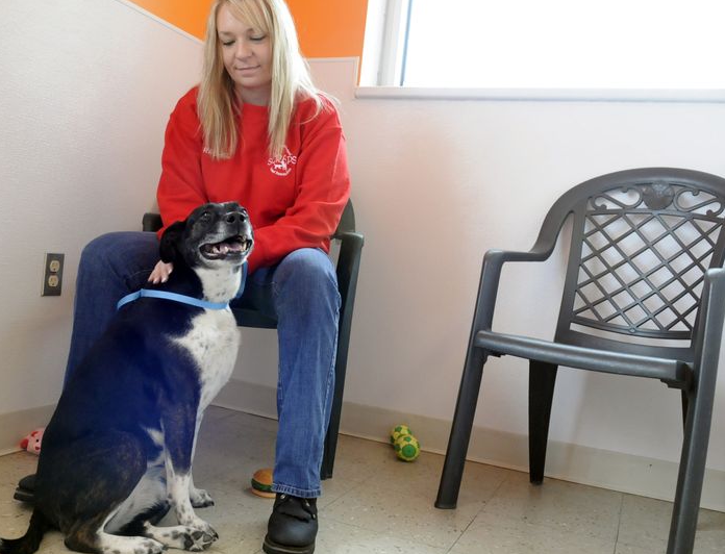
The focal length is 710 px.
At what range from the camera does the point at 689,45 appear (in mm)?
2256

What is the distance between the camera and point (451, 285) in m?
2.30

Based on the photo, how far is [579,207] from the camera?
209 centimetres

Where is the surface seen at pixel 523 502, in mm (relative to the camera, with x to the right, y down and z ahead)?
(425, 596, 1894)

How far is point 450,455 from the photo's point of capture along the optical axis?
1782 mm

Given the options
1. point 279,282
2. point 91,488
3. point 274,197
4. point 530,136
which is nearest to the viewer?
point 91,488

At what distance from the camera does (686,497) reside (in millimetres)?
1504

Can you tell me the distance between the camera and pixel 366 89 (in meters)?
2.42

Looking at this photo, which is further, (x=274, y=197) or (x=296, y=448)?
(x=274, y=197)

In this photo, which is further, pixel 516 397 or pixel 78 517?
pixel 516 397

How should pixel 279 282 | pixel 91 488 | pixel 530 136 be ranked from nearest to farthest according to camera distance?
pixel 91 488 → pixel 279 282 → pixel 530 136

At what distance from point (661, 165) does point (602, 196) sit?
195 millimetres

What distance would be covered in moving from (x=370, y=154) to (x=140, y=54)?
2.61 feet

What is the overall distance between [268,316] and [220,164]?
1.45 ft

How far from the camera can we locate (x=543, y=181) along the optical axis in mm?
2198

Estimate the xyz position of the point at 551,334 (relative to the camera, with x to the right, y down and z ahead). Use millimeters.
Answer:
(576, 176, 2183)

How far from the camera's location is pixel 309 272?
154 centimetres

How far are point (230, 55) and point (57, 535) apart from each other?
3.91 feet

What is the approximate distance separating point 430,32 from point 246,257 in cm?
148

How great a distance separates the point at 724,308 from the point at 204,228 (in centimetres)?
110

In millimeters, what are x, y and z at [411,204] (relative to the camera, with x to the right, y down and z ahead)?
(163, -239, 2353)

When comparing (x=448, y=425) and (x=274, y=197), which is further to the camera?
(x=448, y=425)

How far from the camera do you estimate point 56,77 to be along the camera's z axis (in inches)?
73.5
